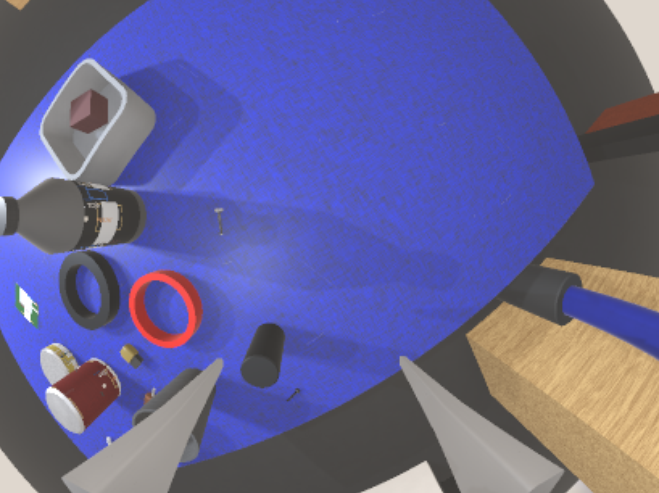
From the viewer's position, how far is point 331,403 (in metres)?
0.325

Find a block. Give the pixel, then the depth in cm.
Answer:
[89,111], 21.9 cm

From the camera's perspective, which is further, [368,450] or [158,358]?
[368,450]

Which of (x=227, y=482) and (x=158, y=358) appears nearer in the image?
(x=158, y=358)

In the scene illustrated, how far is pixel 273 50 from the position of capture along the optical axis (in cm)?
27.7

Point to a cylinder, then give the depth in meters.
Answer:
(263, 356), 0.225 meters

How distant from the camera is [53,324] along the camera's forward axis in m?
0.277

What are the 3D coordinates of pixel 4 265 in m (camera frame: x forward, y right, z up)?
(0.253, -0.616, -0.044)

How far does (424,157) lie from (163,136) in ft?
1.048

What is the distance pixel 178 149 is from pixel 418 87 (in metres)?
0.307

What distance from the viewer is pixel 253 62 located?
0.276 m

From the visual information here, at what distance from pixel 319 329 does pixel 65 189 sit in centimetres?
30.1

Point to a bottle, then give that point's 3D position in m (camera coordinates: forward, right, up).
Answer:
(71, 216), at (0.154, -0.210, 0.023)

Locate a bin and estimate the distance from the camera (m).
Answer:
[113, 140], 0.221 m

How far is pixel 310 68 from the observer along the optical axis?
0.931 ft

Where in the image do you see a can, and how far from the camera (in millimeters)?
(82, 395), 213 millimeters

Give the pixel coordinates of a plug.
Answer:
(131,355)

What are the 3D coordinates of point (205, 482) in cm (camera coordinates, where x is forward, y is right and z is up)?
(101.9, -65.4, -132.3)

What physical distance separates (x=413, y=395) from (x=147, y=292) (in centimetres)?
113.7

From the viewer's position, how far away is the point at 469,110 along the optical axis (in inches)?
12.06

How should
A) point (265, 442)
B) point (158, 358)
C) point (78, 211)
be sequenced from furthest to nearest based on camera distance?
point (265, 442), point (158, 358), point (78, 211)

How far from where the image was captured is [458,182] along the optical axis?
0.313 meters

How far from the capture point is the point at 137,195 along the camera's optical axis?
0.896ft
